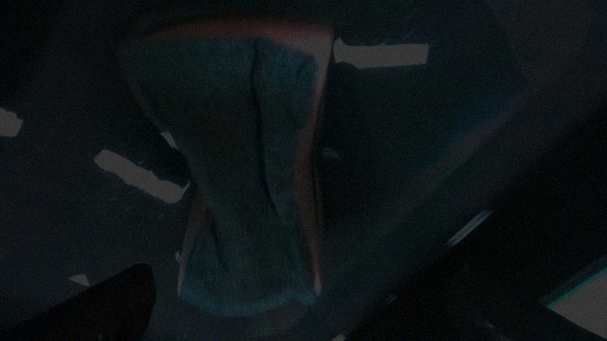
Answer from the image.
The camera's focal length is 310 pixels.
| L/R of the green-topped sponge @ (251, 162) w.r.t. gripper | left |
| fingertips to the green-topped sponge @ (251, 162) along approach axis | 1.5 centimetres |
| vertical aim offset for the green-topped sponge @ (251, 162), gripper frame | up 3.3 centimetres |
